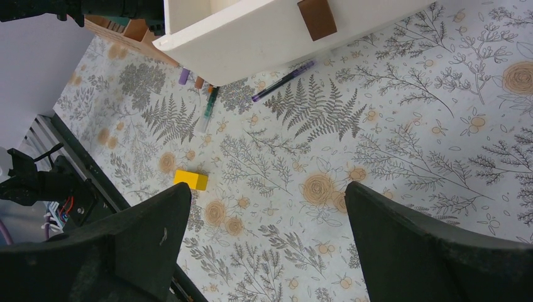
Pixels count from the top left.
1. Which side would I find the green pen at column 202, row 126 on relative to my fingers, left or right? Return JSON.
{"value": "left"}
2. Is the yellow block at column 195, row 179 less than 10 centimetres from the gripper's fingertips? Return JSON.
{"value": false}
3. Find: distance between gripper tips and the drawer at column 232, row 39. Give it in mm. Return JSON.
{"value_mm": 133}
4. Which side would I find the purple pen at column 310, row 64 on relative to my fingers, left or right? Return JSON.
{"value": "right"}
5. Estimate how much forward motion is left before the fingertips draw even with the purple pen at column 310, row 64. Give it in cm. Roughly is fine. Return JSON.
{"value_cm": 29}
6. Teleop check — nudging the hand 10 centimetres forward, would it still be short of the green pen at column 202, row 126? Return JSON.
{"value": true}
